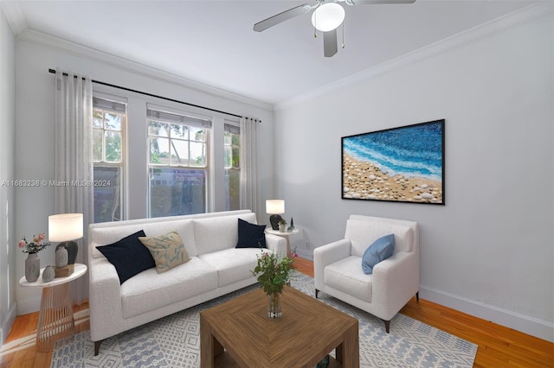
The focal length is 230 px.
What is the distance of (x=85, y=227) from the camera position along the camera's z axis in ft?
8.87

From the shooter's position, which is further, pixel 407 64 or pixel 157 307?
pixel 407 64

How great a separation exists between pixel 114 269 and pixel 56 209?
44.0 inches

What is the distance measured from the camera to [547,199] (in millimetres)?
2047

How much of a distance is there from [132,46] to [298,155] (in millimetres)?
2840

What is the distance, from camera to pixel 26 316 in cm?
238

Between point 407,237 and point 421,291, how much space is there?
771 millimetres

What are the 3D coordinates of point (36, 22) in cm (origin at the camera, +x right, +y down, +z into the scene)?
(-239, -161, 229)

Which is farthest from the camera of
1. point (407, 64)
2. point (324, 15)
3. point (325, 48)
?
point (407, 64)

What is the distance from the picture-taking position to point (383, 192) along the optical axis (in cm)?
309

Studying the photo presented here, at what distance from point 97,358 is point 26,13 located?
3154mm

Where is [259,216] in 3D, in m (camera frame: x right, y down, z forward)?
(-0.34, 0.62, 4.39)

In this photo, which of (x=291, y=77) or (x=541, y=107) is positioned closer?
(x=541, y=107)

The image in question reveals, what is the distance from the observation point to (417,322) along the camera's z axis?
229 cm

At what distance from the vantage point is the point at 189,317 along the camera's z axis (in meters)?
2.38

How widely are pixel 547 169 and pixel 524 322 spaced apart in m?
1.42

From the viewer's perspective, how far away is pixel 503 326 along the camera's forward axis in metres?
2.23

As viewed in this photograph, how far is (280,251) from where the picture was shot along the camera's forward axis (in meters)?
3.11

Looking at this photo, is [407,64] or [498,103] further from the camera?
[407,64]

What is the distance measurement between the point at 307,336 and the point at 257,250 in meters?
1.81

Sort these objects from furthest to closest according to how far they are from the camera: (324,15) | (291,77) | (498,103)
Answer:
(291,77) → (498,103) → (324,15)

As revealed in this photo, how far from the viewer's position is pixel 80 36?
98.3 inches

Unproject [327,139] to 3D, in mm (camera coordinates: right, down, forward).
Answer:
(836, -736, 3793)
